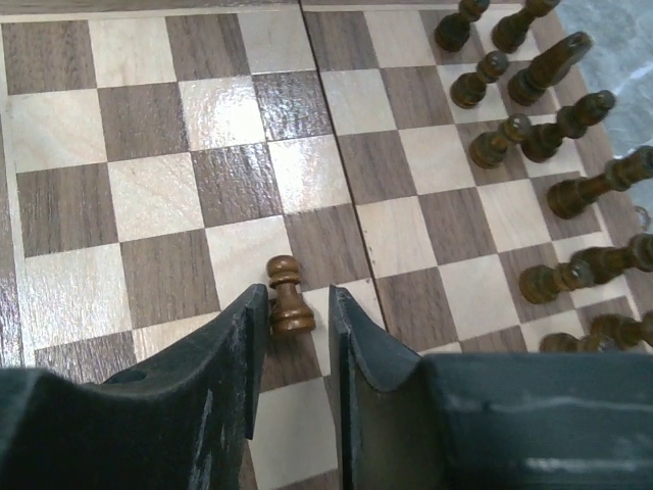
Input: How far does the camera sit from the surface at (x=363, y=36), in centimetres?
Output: 20.1 cm
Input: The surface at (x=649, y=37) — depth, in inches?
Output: 11.5 in
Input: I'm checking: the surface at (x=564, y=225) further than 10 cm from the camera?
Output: yes
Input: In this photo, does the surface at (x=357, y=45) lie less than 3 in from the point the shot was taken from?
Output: no
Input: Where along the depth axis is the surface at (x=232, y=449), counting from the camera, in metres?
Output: 0.095 m
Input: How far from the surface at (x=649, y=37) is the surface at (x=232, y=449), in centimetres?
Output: 35.4 cm
